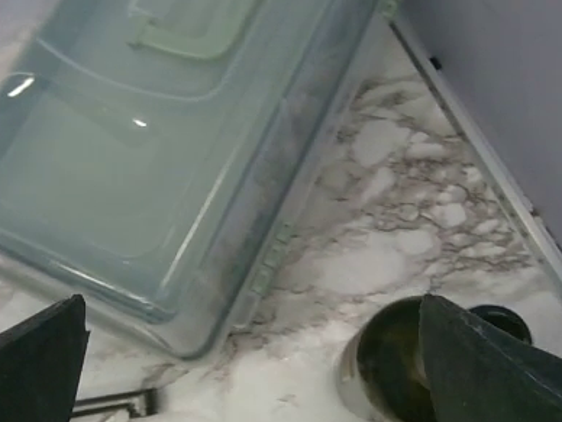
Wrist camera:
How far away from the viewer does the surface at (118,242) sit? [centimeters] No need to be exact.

The surface at (118,242) sits about 29cm away.

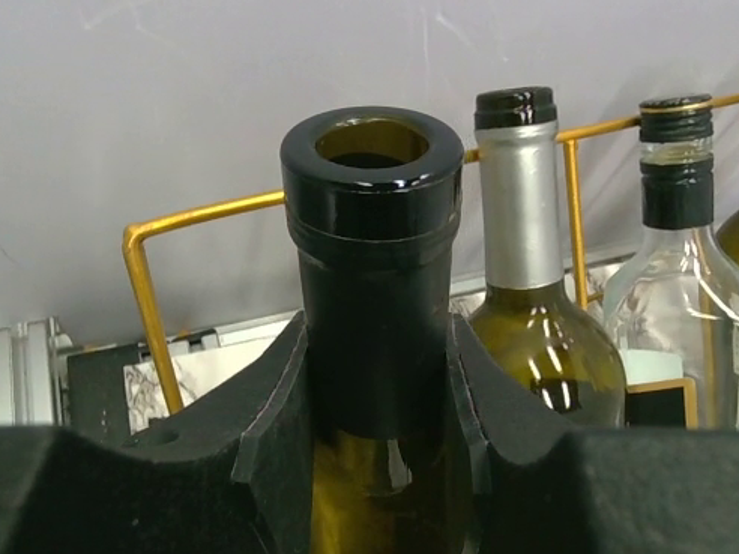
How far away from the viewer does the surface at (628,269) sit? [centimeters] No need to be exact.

The surface at (628,269) sits about 25cm away.

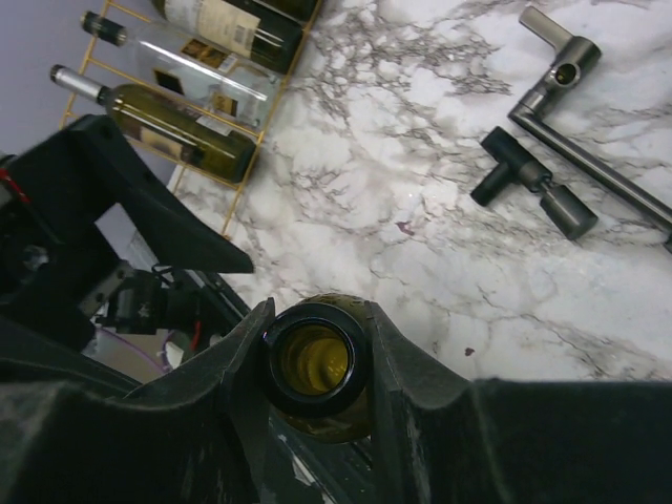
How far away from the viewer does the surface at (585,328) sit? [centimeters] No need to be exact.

The surface at (585,328) sits about 33cm away.

